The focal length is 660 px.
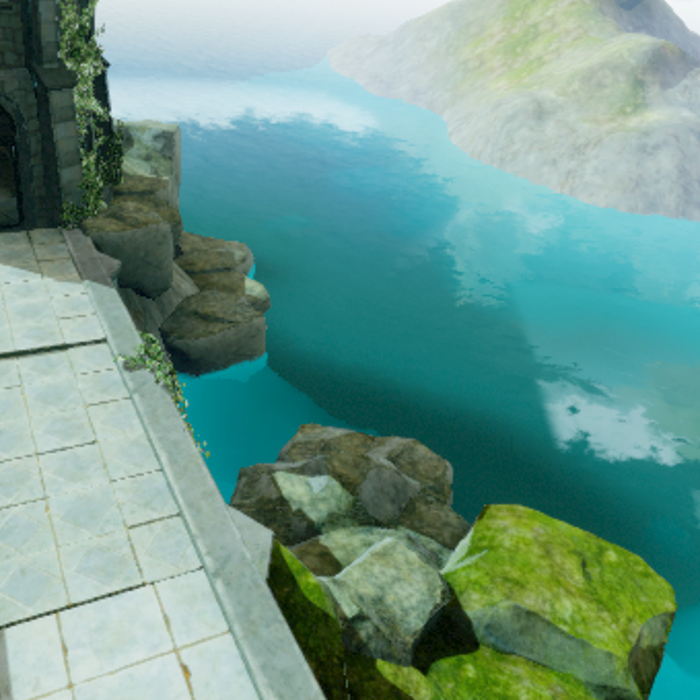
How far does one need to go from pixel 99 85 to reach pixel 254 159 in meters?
41.9

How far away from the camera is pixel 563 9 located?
5849cm

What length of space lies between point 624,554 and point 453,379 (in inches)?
914

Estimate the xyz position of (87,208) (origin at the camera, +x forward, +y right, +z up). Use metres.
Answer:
(17.48, -7.45, 4.00)

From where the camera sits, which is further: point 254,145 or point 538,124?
point 254,145

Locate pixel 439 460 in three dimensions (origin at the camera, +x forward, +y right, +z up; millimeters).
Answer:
(18831, 2269, -2928)

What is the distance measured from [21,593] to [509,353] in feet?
103

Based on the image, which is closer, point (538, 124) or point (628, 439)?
point (628, 439)

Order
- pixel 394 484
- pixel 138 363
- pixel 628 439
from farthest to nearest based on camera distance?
pixel 628 439 → pixel 394 484 → pixel 138 363

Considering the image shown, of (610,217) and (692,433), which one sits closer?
(692,433)

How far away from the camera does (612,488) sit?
2966cm

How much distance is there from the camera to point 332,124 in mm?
60665

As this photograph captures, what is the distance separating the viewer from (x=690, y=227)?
4184cm

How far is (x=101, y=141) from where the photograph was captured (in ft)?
64.5

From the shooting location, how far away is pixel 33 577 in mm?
8632

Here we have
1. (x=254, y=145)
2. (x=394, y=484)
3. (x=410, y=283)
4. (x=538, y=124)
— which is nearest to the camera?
(x=394, y=484)

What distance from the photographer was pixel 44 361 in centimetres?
1256

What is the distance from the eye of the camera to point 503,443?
104 feet

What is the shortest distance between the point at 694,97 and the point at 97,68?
4320 cm

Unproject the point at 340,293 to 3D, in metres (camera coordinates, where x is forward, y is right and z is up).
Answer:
(42.77, -0.85, 3.75)

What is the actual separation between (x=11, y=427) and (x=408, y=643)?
7625mm

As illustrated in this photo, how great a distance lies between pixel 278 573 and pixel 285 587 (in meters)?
0.28

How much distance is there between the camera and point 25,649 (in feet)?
25.9
